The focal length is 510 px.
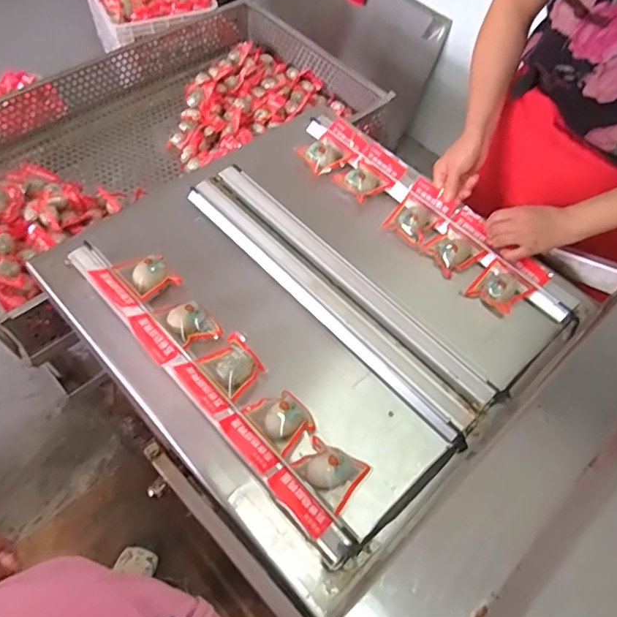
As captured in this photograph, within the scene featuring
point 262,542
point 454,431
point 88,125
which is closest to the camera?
point 262,542

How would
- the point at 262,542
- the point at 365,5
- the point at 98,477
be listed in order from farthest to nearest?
the point at 365,5 > the point at 98,477 > the point at 262,542

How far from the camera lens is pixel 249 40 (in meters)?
1.865

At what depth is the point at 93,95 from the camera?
1642 mm

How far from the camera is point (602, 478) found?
1.862ft

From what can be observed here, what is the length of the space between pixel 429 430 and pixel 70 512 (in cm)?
120.1

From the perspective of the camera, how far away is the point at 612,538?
0.520 metres

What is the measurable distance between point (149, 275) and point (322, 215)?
0.385 metres

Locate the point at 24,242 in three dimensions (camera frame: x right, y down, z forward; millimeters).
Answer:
(-673, -157, 1211)

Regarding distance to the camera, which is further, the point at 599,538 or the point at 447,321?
the point at 447,321

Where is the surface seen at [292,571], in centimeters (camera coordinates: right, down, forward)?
(-2.0, 33.0, 63.6)

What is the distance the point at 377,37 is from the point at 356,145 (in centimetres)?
154.1

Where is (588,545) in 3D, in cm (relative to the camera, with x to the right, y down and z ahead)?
(28.8, 24.4, 51.8)

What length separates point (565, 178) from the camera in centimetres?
99.5

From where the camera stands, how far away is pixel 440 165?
959 millimetres

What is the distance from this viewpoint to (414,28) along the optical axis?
85.56 inches

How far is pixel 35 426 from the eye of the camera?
5.228 feet

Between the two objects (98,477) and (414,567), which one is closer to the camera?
(414,567)

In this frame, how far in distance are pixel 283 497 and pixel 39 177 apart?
4.304ft

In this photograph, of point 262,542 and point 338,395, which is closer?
point 262,542

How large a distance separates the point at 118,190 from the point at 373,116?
2.592 feet

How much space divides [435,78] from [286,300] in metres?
1.755

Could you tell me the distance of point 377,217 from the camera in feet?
3.327
